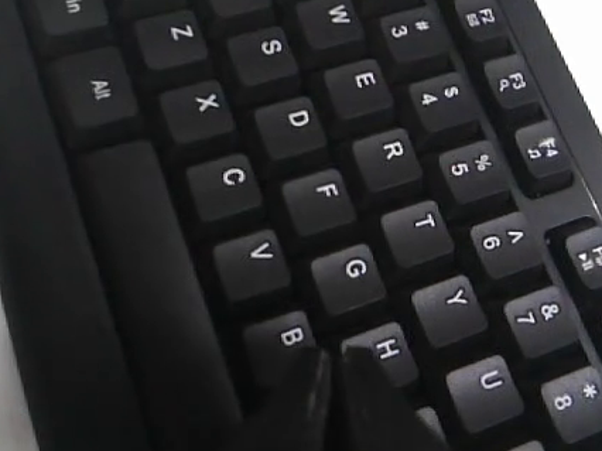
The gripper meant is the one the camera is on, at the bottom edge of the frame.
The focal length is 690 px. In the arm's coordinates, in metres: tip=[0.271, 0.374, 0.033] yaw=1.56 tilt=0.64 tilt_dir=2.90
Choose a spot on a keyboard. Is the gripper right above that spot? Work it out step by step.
Keyboard: pixel (296, 115)
Spot straight below the gripper: (310, 434)
Gap right in the picture ≈ -0.004 m
Gap up in the picture ≈ 0.070 m
Picture right, in the arm's axes = (cos(yaw), sin(yaw)) = (cos(1.56), sin(1.56)) = (0.011, 1.000)
Picture up, in the arm's axes = (-sin(yaw), cos(yaw)) = (-1.000, 0.011)
Move = gap right × picture right + gap up × picture up = -0.004 × (0.011, 1.000) + 0.070 × (-1.000, 0.011) = (-0.070, -0.003) m
Goal = tip + move = (0.271, 0.374) + (-0.070, -0.003) = (0.201, 0.371) m
Length of the move = √((-0.070)² + (-0.003)²) = 0.070 m
Lined up (within 0.02 m)? 0.070 ≥ 0.02, so no
